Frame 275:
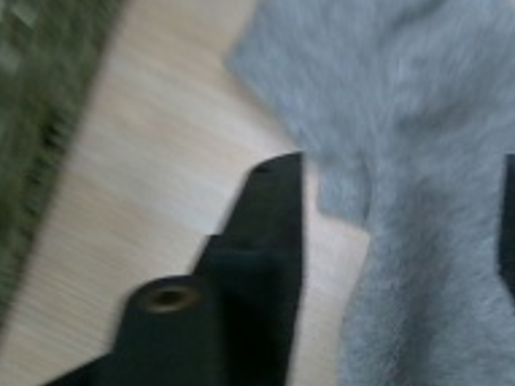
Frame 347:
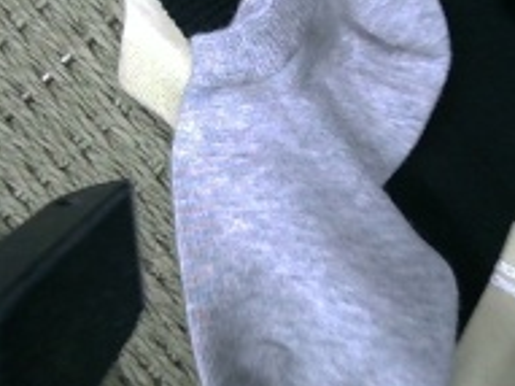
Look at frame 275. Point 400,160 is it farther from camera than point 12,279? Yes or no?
no
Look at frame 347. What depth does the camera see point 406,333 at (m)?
Point 406,333 sits about 0.145 m away.
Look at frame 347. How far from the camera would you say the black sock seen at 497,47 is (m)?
Depth: 0.161 m.
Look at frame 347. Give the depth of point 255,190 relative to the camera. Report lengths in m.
It's 0.150 m away.
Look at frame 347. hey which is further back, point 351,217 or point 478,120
I'd go with point 478,120.
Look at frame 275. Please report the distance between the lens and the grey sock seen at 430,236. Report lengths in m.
Estimated at 0.150 m.
